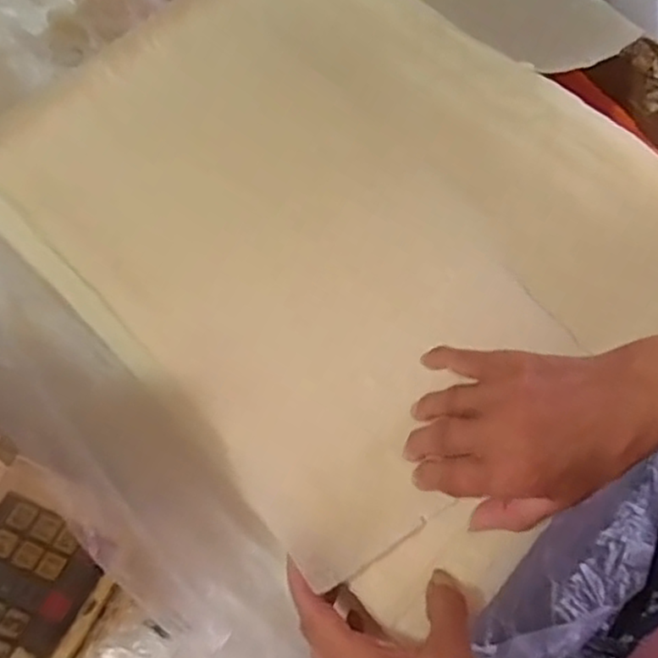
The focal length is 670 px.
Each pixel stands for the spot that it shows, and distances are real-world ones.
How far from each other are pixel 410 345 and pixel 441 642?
186mm

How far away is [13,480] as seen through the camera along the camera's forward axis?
436 millimetres

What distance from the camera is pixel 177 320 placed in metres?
0.48

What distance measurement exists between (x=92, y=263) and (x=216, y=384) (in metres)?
0.14

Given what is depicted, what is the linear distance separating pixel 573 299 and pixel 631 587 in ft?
0.65

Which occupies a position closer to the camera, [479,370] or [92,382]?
[479,370]

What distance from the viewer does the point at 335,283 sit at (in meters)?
0.49

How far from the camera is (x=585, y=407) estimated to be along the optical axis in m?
0.32

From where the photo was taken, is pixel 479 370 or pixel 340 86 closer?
pixel 479 370

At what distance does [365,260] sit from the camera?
492 mm

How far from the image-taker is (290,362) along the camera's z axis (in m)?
0.46

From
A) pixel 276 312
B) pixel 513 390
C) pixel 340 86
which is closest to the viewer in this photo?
pixel 513 390

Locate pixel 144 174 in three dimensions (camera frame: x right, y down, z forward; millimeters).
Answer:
(-142, -123, 537)

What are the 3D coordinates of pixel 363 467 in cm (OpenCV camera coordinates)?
(2.3, 8.4, 41.9)

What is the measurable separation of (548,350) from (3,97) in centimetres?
50.4

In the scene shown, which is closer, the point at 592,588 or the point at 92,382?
the point at 592,588

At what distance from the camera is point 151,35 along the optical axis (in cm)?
57.8

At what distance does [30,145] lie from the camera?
1.805 feet

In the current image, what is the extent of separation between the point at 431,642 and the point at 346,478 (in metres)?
0.11

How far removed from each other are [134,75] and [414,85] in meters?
0.23

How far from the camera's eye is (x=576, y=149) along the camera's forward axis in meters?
0.48

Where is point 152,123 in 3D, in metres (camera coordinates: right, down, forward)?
(-0.141, -0.168, 0.553)

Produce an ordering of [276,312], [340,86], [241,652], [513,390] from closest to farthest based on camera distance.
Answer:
[513,390] < [241,652] < [276,312] < [340,86]
